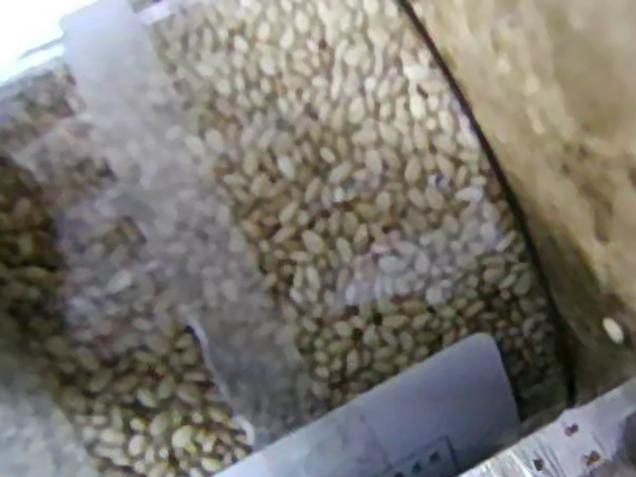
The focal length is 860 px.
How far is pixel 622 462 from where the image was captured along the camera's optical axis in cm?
10.2

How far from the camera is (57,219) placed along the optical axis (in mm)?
88

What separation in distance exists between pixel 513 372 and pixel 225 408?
3.2 centimetres

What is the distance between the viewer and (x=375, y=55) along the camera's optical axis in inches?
3.67

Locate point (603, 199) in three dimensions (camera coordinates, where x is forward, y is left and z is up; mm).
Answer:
(69, -24, 3)

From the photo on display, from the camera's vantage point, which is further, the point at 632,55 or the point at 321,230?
the point at 321,230

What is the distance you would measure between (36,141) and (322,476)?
0.047 meters

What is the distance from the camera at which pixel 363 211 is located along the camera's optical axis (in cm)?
9.0

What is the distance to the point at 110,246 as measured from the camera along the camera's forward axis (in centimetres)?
8.8

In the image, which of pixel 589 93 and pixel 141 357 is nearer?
pixel 589 93

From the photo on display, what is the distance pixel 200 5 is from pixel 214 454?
5.0 centimetres

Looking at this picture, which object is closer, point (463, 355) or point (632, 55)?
point (632, 55)

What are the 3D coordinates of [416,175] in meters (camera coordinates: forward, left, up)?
(0.090, -0.011, 0.007)

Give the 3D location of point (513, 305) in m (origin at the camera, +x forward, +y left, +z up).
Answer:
(0.092, -0.022, -0.007)

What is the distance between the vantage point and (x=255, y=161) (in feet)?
0.298

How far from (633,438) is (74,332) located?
6.2cm

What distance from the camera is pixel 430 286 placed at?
0.090 meters

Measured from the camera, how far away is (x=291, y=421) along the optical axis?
0.090 m

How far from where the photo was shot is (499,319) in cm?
9.2

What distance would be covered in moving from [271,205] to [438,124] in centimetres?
2.0
